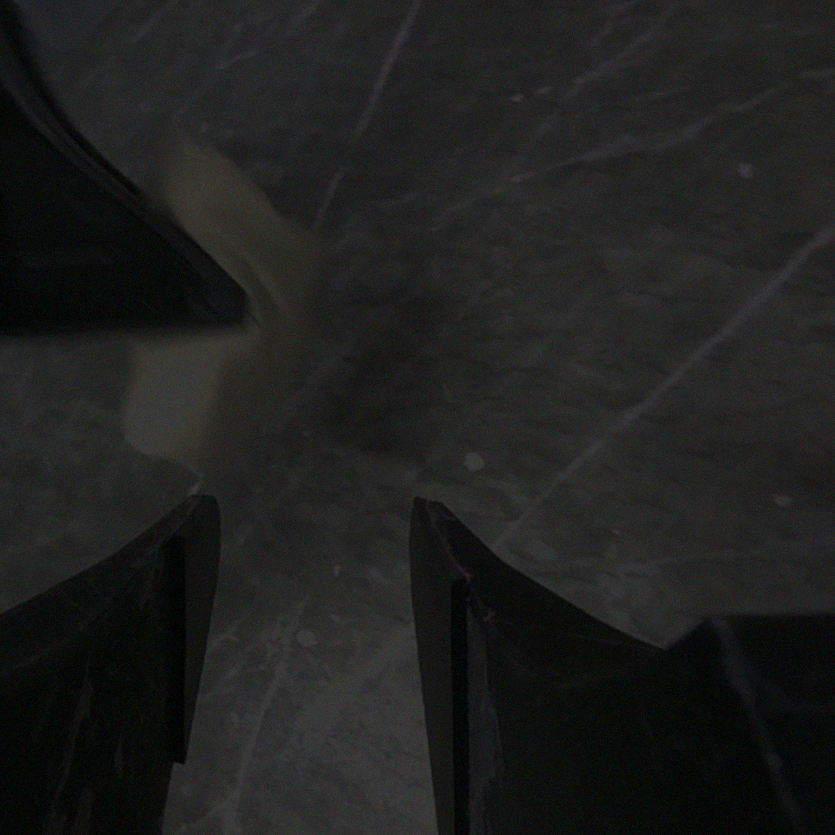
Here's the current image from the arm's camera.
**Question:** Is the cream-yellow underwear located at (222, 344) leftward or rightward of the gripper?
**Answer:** Left

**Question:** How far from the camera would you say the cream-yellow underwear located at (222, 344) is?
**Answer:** About 249 millimetres

